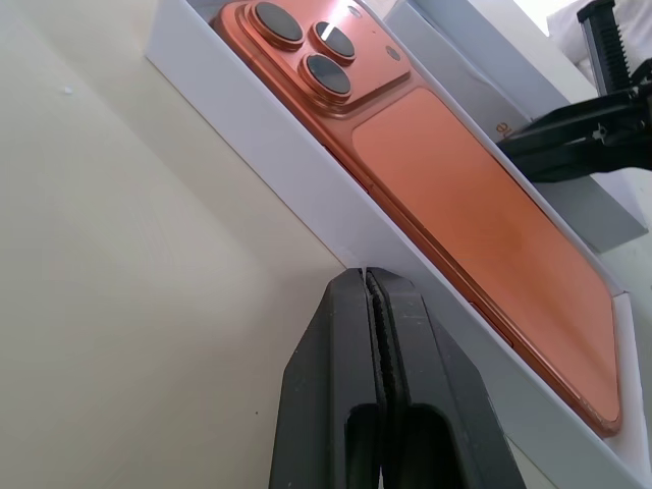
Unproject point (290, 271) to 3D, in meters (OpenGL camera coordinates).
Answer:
(-0.009, -0.007, -0.104)

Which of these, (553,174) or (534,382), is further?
(553,174)

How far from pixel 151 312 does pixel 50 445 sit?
0.089ft

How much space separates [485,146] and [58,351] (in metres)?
0.149

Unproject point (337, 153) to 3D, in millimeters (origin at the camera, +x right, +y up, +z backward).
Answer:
(3, 23, -98)

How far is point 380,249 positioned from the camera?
9.8 cm

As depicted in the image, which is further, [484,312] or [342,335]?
[484,312]

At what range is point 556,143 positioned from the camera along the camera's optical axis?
16.8cm

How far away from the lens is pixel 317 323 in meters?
0.072

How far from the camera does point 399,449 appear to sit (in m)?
0.060

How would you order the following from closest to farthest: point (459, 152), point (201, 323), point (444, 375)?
1. point (444, 375)
2. point (201, 323)
3. point (459, 152)

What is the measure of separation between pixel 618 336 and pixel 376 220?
4.15 inches

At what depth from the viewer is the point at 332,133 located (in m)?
0.099

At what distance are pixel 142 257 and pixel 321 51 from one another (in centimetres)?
7.4

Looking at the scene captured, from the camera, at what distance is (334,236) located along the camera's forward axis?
0.344 ft

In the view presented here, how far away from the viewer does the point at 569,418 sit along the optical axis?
9.2 centimetres

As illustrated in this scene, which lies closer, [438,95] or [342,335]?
[342,335]

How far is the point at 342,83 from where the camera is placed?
0.108m

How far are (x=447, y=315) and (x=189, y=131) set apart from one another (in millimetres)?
81

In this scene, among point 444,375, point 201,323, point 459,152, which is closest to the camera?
point 444,375

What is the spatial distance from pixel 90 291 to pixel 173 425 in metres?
0.030

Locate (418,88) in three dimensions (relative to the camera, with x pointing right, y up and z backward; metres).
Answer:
(0.034, 0.058, -0.147)

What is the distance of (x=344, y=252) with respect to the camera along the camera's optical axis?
0.346 ft
